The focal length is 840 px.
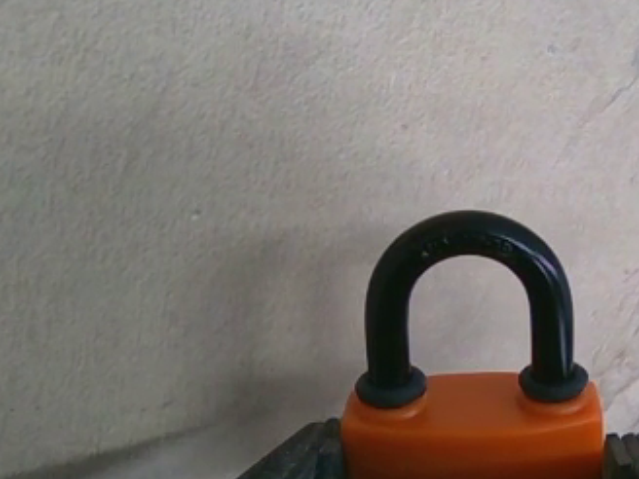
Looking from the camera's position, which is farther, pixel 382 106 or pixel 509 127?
pixel 509 127

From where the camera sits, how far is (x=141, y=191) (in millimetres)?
137

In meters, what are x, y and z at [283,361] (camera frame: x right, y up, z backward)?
(-0.006, -0.023, -0.164)

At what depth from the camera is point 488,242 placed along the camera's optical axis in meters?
0.12

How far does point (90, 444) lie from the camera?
0.15 m

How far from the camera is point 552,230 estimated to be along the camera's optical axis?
0.20m

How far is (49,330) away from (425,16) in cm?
8.3

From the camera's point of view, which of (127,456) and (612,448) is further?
(127,456)

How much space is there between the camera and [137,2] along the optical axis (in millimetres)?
128

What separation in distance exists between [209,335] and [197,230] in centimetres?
1.9

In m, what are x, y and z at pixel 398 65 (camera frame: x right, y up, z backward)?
(0.015, 0.032, -0.157)

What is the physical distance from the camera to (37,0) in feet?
0.40

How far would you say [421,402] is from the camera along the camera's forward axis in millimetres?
131

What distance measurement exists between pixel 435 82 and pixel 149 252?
0.203 ft

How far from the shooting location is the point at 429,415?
0.13 meters

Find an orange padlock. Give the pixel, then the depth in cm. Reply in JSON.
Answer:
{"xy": [472, 462], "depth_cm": 12.4}

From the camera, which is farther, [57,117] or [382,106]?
[382,106]
